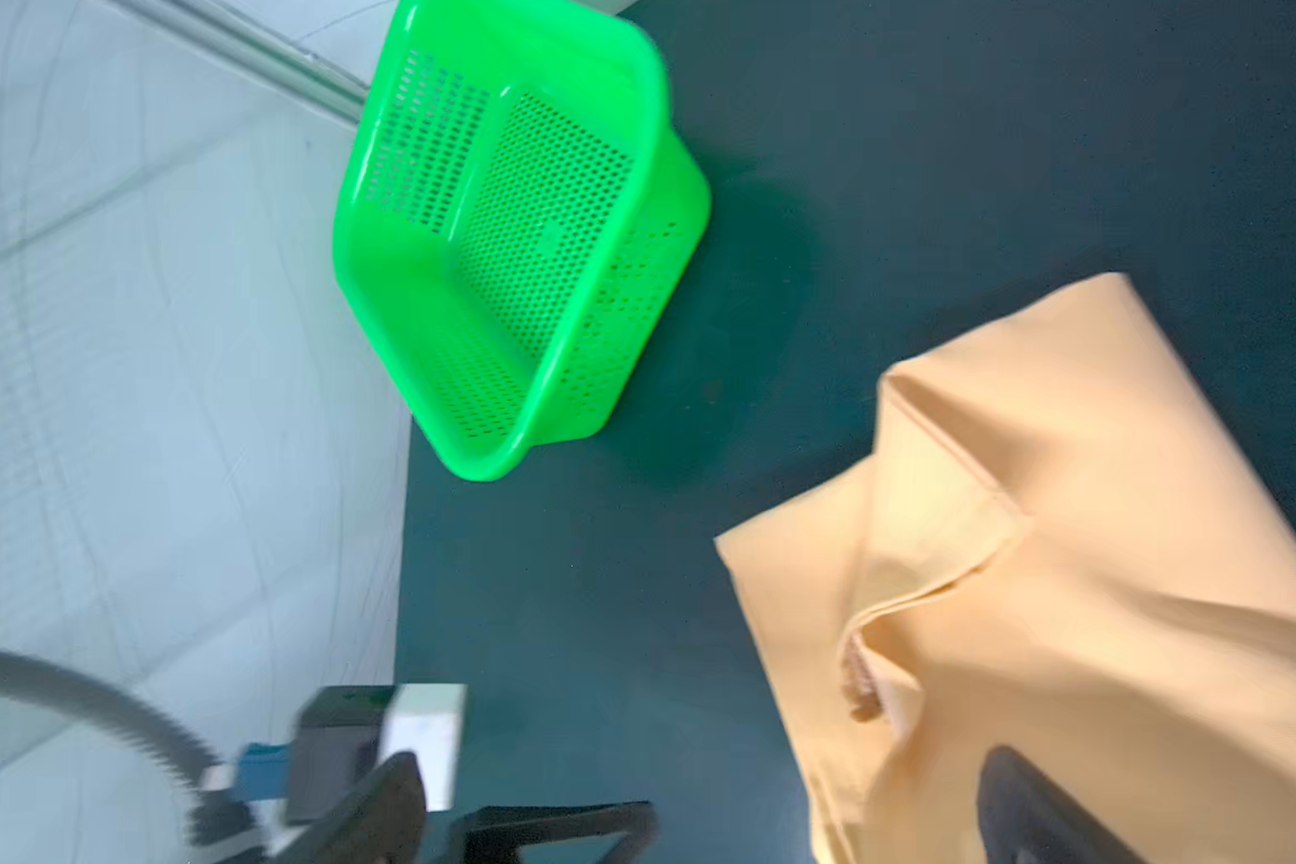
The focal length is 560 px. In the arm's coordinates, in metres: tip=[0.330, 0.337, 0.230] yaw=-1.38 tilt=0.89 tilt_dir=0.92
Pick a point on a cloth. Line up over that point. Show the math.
Cloth: pixel (1052, 584)
Spot straight below the gripper: (973, 641)
Offset right in the image ~ 0.030 m
Offset up in the image ~ 0.023 m
Image right, in the arm's axes = (cos(yaw), sin(yaw)) = (cos(-1.38), sin(-1.38)) = (0.190, -0.982)
Image up, in the arm's axes = (-sin(yaw), cos(yaw)) = (0.982, 0.190)
Move = offset right * image right + offset up * image up = 0.030 * (0.190, -0.982) + 0.023 * (0.982, 0.190) = (0.028, -0.025) m
Goal = tip + move = (0.330, 0.337) + (0.028, -0.025) = (0.358, 0.312) m
Length of the move = sqrt(0.028**2 + (-0.025)**2) = 0.038 m
Lined up before moving (within 0.02 m)? 0.038 >= 0.02, so no
